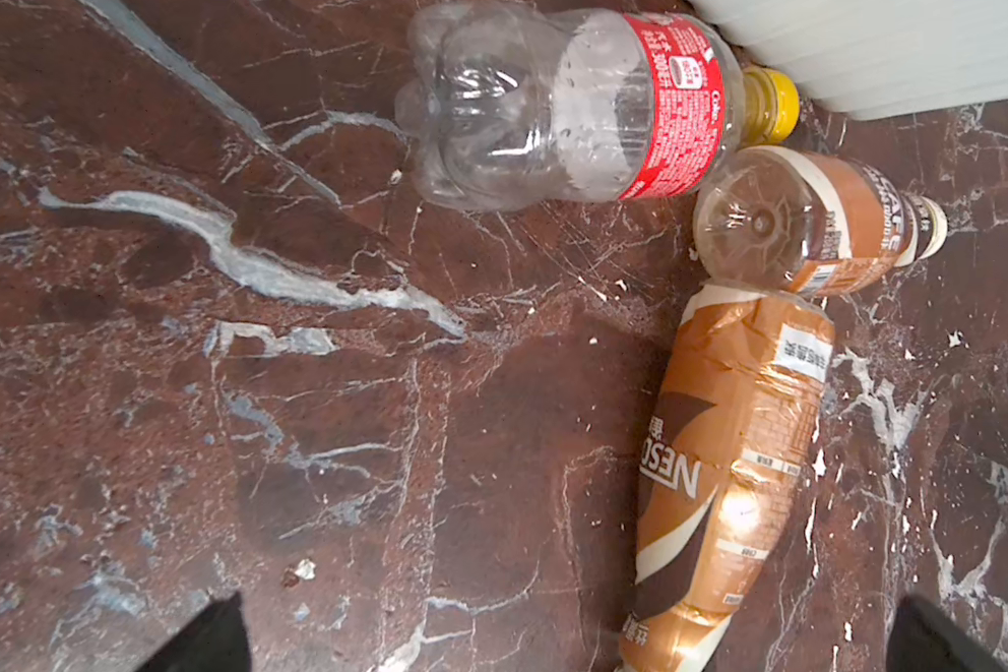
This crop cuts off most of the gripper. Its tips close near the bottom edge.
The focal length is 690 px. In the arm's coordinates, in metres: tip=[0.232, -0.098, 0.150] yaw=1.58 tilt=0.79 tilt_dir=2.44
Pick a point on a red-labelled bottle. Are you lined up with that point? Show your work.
Red-labelled bottle: pixel (566, 114)
Spot straight below the gripper: (305, 470)
Gap right in the image ≈ 0.056 m
Gap up in the image ≈ 0.099 m
Image right, in the arm's axes = (cos(yaw), sin(yaw)) = (cos(1.58), sin(1.58)) = (-0.009, 1.000)
Image up, in the arm's axes = (-sin(yaw), cos(yaw)) = (-1.000, -0.009)
Move = gap right × image right + gap up × image up = 0.056 × (-0.009, 1.000) + 0.099 × (-1.000, -0.009) = (-0.100, 0.055) m
Target = tip + move = (0.232, -0.098) + (-0.100, 0.055) = (0.132, -0.043) m
Distance to move = √((-0.100)² + 0.055²) = 0.114 m
Lined up (within 0.02 m)? 0.114 ≥ 0.02, so no
